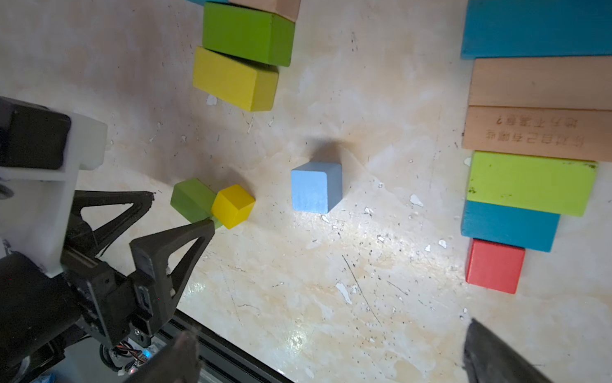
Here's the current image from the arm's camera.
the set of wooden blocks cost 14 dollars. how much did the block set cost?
14 dollars
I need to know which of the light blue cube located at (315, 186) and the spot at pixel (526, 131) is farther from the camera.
The light blue cube located at (315, 186) is further away.
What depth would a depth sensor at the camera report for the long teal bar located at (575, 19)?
Estimated at 0.125 metres.
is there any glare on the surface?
yes, a few bright reflections
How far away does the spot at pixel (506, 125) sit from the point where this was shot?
Somewhere near 0.150 metres.
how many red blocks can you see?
just one
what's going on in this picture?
colorful toy blocks are spread out on a marbled, shiny surface, with a black robotic gripper reaching in from the left.
